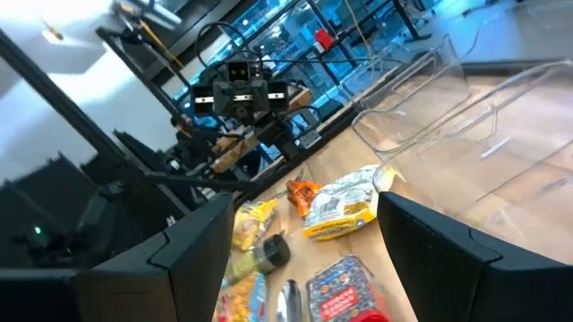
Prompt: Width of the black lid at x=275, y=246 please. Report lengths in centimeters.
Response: 3.9 centimeters

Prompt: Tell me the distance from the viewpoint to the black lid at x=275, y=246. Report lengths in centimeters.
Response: 44.1 centimeters

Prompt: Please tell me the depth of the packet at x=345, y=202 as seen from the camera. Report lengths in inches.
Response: 15.5 inches

